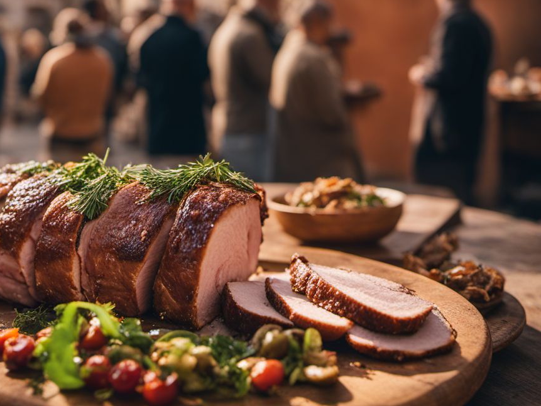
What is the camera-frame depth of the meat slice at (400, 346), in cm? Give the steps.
Edge pixels: (353, 349), (451, 326)
True size parallel to the image plane ≈ 8.3 cm
Size in the image = sqrt((451 - 353)^2 + (349 - 326)^2) = 101 px
Focal length ≈ 710 px
Distance from the camera = focal length * true size / size in the image = 710 * 8.3 / 101 = 58.3 cm
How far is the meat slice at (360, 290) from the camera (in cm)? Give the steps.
Edge pixels: (289, 275), (425, 320)
True size parallel to the image plane ≈ 12.8 cm
Size in the image = sqrt((425 - 289)^2 + (320 - 275)^2) = 143 px
Distance from the camera = focal length * true size / size in the image = 710 * 12.8 / 143 = 63.6 cm
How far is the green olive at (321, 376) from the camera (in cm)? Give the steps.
Edge pixels: (303, 374), (339, 375)
True size parallel to the image plane ≈ 2.7 cm
Size in the image = sqrt((339 - 303)^2 + (375 - 374)^2) = 36 px
Distance from the camera = focal length * true size / size in the image = 710 * 2.7 / 36 = 53.3 cm
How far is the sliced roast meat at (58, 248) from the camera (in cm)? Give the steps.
Edge pixels: (60, 194), (58, 304)
True size parallel to the image plane ≈ 10.7 cm
Size in the image = sqrt((60 - 58)^2 + (304 - 194)^2) = 110 px
Distance from the camera = focal length * true size / size in the image = 710 * 10.7 / 110 = 69.1 cm
